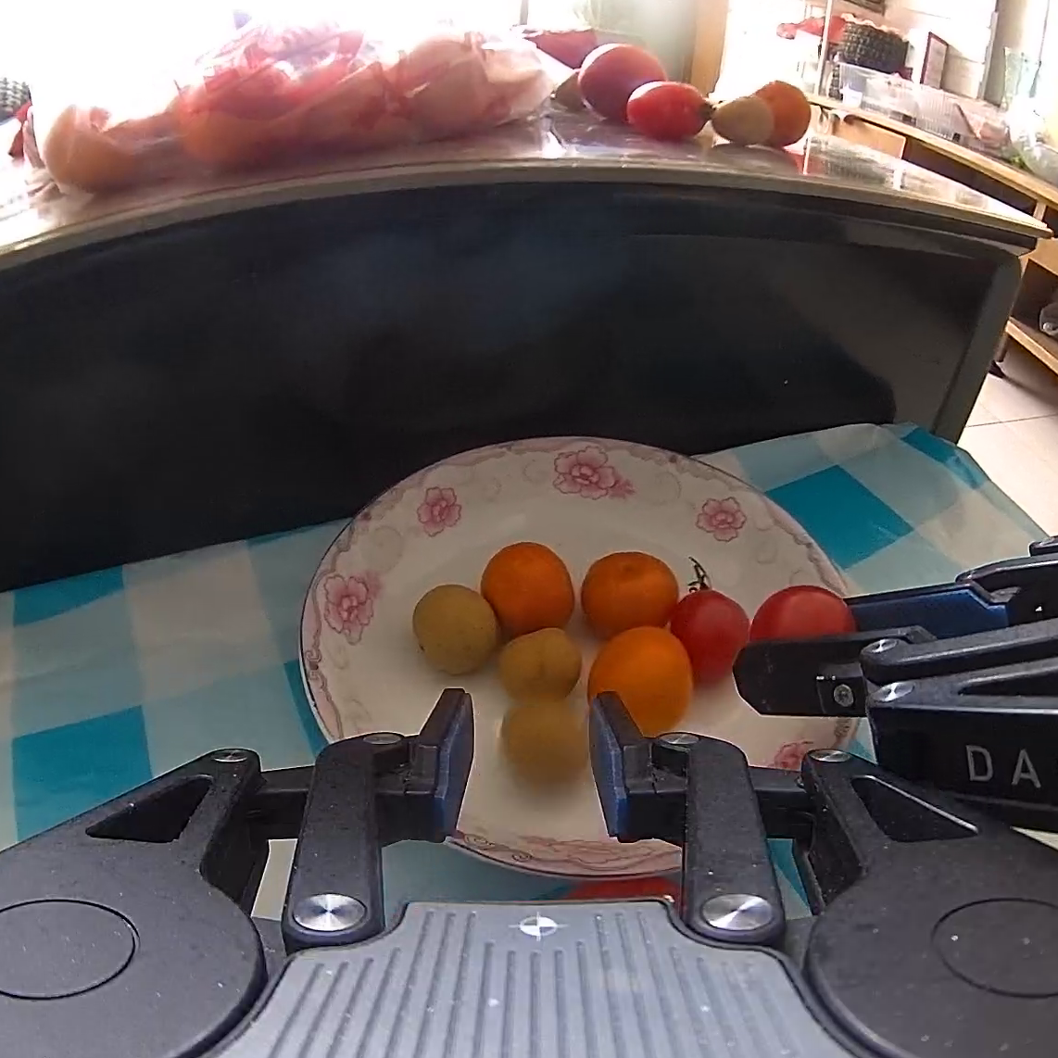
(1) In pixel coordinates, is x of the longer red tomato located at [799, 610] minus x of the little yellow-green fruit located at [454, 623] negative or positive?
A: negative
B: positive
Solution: B
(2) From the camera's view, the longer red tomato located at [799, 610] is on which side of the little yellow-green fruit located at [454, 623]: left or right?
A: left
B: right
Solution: B
